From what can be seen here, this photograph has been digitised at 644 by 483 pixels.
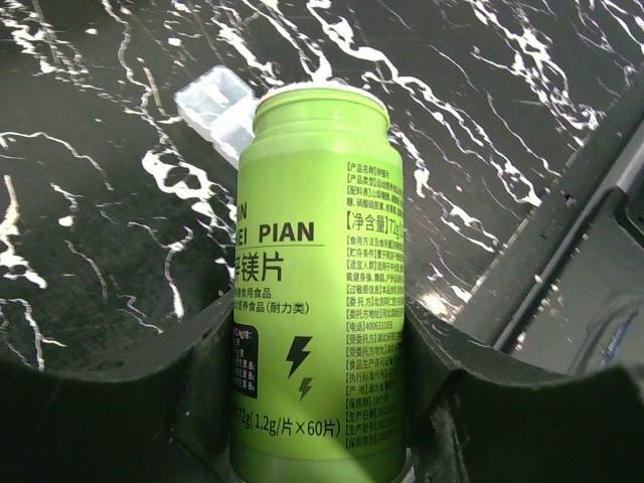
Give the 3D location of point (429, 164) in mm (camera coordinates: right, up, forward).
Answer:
(76, 58, 281)

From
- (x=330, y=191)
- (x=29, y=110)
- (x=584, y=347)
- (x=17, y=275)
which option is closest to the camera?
(x=330, y=191)

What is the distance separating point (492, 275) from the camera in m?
0.270

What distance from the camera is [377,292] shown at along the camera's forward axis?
0.098 m

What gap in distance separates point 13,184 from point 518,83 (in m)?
0.369

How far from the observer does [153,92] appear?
24.1 cm

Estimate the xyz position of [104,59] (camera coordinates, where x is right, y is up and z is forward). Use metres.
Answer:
(-0.135, 0.114, 0.238)

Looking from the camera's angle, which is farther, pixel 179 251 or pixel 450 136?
pixel 450 136

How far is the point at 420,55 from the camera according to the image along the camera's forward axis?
31.0 cm

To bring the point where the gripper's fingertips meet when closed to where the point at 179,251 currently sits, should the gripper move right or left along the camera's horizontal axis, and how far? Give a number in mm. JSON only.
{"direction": "left", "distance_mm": 78}

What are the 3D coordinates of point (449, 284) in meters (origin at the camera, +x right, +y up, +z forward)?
(0.082, -0.026, 0.257)

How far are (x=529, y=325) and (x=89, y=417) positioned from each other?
11.16 inches

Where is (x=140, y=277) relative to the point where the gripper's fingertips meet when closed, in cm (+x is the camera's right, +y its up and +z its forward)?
(-9.6, 0.2, 5.9)

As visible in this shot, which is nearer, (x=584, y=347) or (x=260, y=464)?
(x=260, y=464)

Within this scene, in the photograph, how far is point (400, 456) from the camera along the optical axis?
6.7 cm

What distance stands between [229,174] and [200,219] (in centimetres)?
3.4

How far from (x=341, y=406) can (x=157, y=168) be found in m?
0.189

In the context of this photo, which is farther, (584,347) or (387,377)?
(584,347)

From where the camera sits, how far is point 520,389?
0.109ft

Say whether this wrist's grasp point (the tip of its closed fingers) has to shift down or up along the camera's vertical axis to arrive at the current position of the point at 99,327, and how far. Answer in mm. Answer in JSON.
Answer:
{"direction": "down", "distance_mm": 22}

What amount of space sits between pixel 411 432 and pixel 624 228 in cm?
34.6

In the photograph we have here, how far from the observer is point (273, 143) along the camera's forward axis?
9.9 centimetres

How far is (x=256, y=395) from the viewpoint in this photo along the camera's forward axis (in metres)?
0.086

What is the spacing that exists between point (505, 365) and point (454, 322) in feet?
0.600

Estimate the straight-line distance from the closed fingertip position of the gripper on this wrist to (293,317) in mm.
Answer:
57

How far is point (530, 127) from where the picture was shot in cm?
32.0

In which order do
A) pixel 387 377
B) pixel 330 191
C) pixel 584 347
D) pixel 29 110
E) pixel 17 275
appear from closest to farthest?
1. pixel 387 377
2. pixel 330 191
3. pixel 17 275
4. pixel 29 110
5. pixel 584 347
